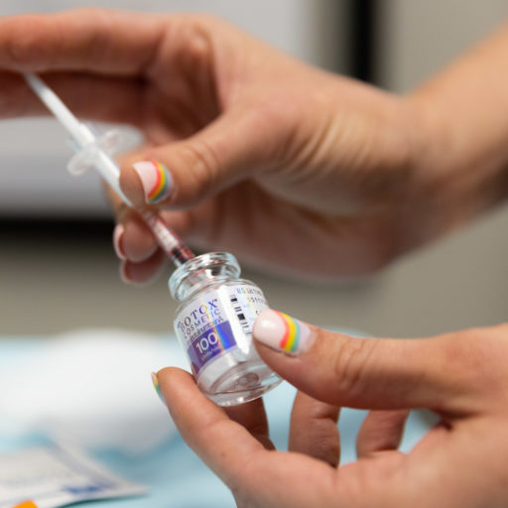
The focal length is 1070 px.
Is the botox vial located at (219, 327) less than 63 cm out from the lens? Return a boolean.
true

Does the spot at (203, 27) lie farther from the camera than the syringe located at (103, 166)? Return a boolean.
true

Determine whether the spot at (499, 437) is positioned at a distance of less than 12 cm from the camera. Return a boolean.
false

